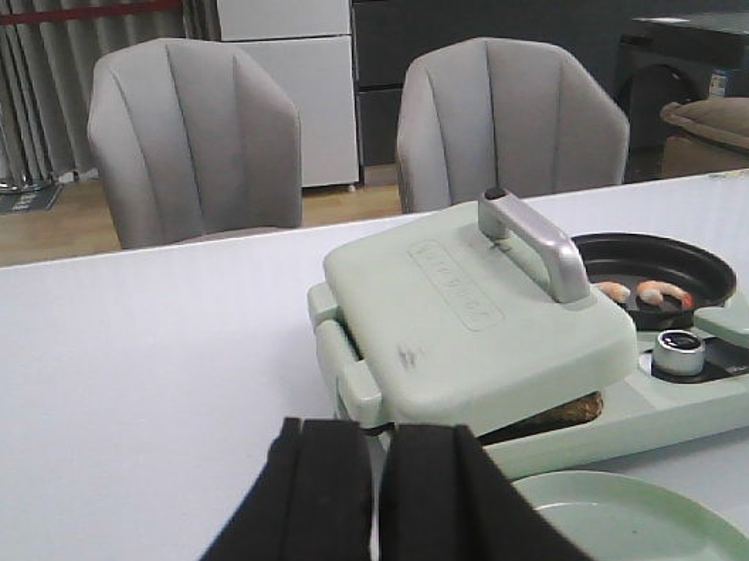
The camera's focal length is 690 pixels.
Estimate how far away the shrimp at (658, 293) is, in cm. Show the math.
Actual size ≈ 4.4 cm
Opposite edges: (637, 291), (690, 296)
Size in pixels = √((690 - 637)² + (296 - 291)²) = 53 px
Depth = focal length · actual size / size in pixels = 690 · 4.4 / 53 = 57.3 cm
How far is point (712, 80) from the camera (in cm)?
203.5
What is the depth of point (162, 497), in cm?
49.1
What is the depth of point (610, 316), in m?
0.442
